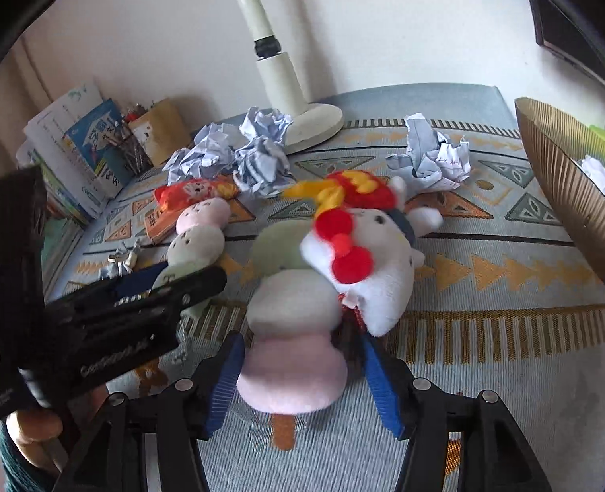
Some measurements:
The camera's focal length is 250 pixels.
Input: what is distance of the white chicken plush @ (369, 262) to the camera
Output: Around 9.4 cm.
